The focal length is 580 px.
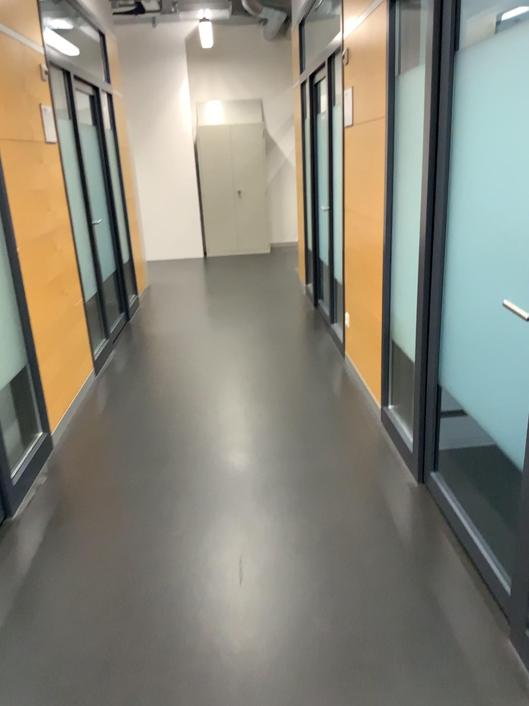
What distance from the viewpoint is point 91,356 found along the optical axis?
13.1ft

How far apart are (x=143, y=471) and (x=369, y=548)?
3.90ft

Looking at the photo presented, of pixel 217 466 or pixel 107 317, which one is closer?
pixel 217 466

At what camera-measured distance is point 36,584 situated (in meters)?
2.13

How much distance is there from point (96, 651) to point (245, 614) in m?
0.48

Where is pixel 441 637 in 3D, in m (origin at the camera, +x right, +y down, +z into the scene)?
(0.55, 0.90, 1.80)

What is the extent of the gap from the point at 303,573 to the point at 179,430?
4.52ft

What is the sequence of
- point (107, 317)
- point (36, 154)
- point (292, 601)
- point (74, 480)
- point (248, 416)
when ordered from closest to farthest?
point (292, 601)
point (74, 480)
point (36, 154)
point (248, 416)
point (107, 317)

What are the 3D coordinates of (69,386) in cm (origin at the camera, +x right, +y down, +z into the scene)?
(-117, 24, 350)

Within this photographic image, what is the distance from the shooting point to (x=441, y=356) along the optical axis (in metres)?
2.35

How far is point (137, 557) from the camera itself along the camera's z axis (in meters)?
2.24

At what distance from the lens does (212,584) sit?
2.07 meters

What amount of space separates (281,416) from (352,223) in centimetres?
128

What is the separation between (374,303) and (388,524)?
4.54 feet

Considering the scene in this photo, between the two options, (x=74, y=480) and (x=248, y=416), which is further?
(x=248, y=416)

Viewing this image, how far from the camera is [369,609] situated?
6.31ft

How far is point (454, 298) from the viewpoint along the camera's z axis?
2152 millimetres

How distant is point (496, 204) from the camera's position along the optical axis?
177cm

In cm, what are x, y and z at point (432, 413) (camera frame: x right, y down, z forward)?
(70, 28, 243)

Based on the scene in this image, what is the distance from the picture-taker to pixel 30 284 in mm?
3035

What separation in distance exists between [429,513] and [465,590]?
1.53ft

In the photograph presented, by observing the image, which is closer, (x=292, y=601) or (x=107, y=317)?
(x=292, y=601)

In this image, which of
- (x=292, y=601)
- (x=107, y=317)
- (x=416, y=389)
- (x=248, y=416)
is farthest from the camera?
(x=107, y=317)
